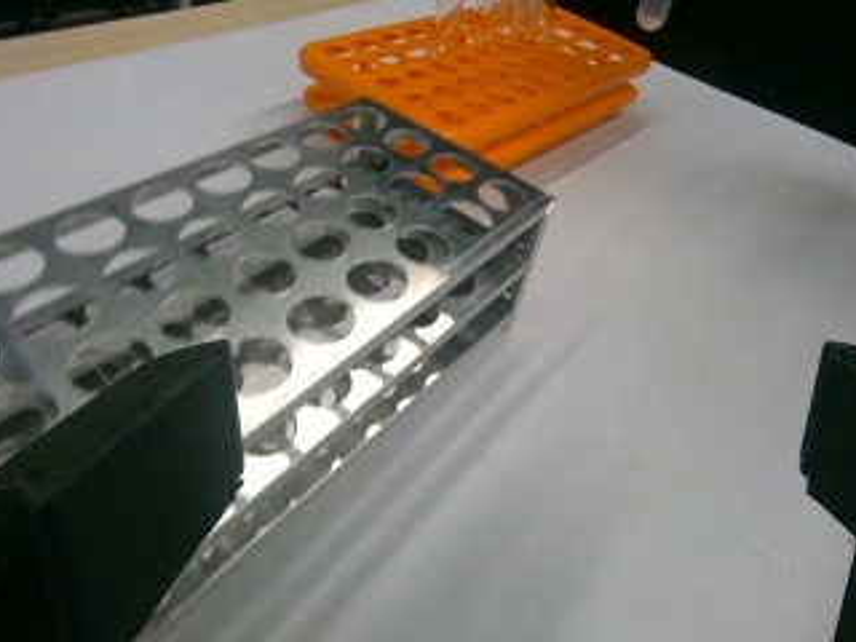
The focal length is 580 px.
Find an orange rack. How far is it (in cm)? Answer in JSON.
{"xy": [512, 92], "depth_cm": 34.6}
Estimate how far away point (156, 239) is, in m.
0.173
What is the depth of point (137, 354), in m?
0.149
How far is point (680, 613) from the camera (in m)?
0.201
